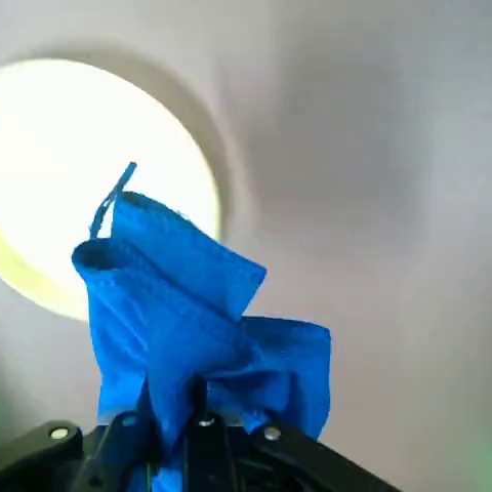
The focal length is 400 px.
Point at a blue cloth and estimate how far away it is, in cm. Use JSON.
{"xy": [170, 292], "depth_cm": 11.9}
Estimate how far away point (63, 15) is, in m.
0.225
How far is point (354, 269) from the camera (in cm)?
28.4
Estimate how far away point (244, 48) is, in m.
0.223
